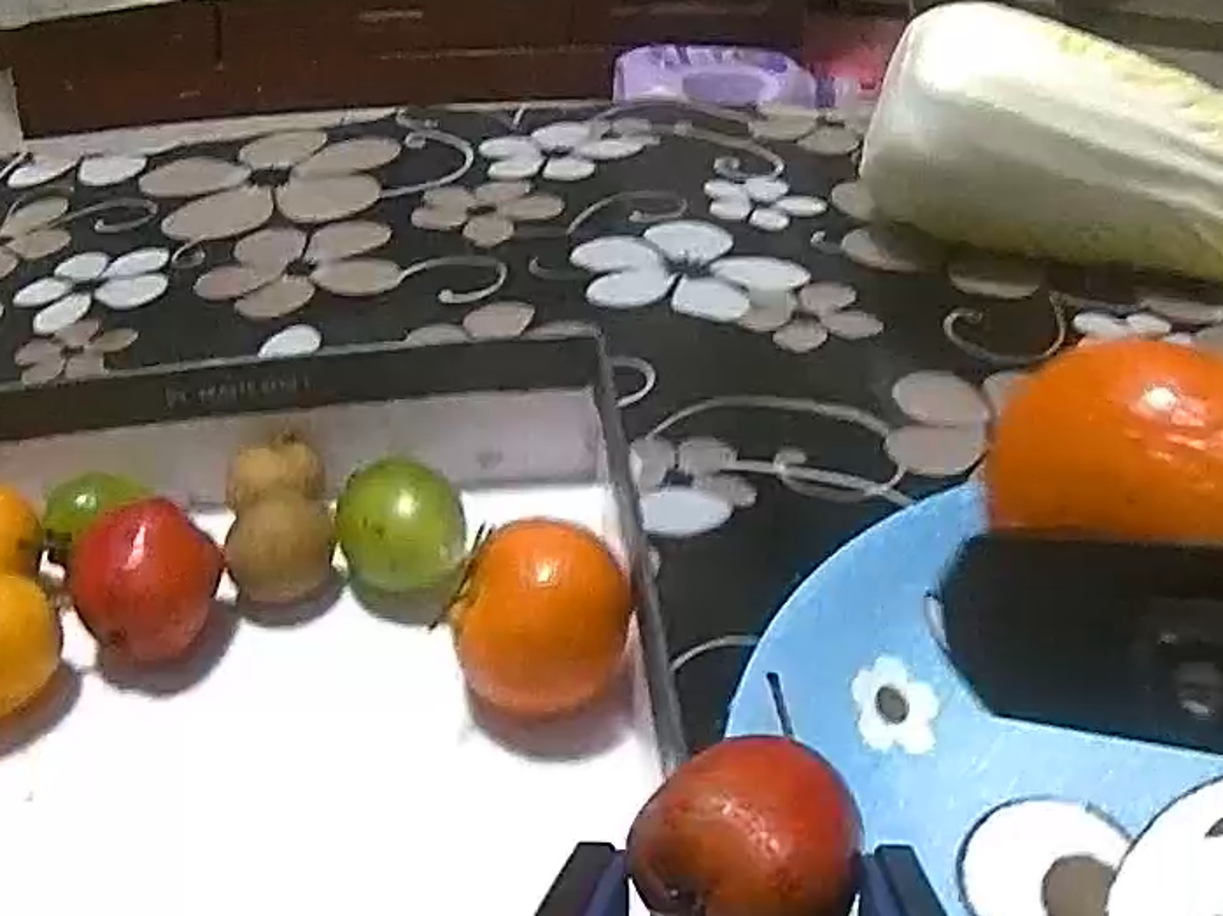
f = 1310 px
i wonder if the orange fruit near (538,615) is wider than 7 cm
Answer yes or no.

No.

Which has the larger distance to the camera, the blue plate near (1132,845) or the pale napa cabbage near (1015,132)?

pale napa cabbage

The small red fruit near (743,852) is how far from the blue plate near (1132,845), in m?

0.133

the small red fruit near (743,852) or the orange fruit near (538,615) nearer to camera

small red fruit

